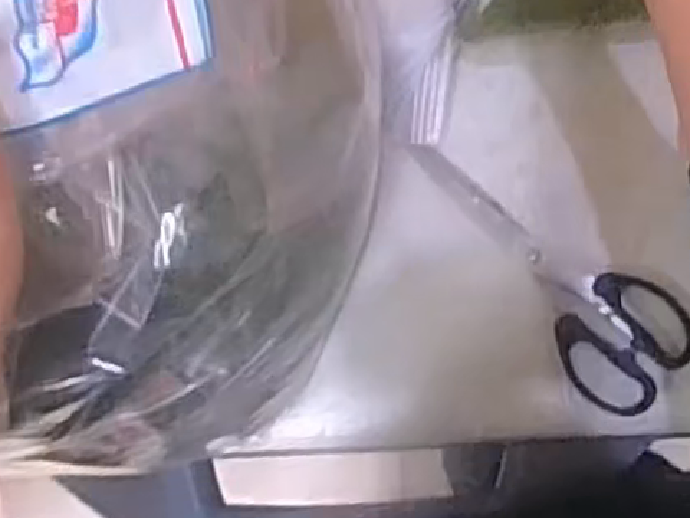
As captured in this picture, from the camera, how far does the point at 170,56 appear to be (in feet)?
1.00

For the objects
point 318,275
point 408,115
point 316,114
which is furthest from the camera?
point 408,115

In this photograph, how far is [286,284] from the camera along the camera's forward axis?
43.8 cm

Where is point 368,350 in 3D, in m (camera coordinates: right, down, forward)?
(0.015, 0.051, 0.560)

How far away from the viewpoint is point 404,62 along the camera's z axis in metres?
0.53

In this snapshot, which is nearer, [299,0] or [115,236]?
[115,236]

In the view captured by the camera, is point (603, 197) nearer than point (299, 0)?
No

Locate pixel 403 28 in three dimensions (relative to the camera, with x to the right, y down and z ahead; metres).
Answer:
(0.032, -0.121, 0.523)

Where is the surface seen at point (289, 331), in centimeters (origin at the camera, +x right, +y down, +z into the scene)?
(-2.4, 3.4, 47.3)

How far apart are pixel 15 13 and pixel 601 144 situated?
1.199ft

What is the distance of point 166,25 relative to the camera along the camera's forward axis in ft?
0.98

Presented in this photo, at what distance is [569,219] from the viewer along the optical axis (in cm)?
56.2

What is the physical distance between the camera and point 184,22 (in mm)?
303

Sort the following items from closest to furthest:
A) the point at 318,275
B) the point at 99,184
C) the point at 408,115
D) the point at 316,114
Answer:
1. the point at 99,184
2. the point at 316,114
3. the point at 318,275
4. the point at 408,115

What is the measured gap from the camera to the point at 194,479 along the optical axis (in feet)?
1.89

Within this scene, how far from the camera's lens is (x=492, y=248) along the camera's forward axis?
55.6cm

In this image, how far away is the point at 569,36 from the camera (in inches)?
21.64

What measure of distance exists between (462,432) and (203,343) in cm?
19.4

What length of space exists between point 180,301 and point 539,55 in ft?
0.90

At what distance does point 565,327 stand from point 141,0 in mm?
333

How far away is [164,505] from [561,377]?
0.23m

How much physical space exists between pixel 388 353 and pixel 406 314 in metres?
0.02
